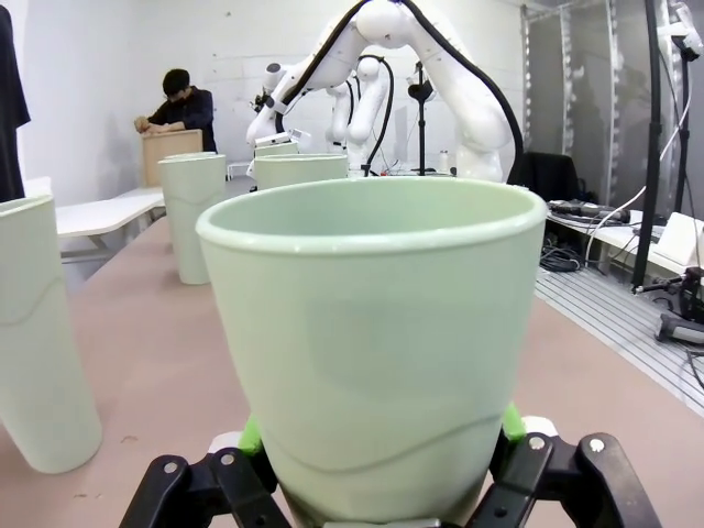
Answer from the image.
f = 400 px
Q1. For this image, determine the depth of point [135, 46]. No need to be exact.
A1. That's 2.80 metres.

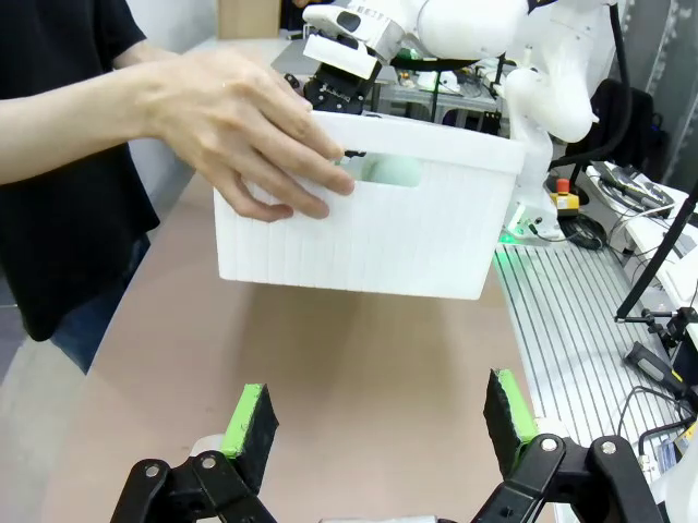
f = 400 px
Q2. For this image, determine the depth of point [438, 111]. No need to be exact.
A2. That's 1.96 metres.

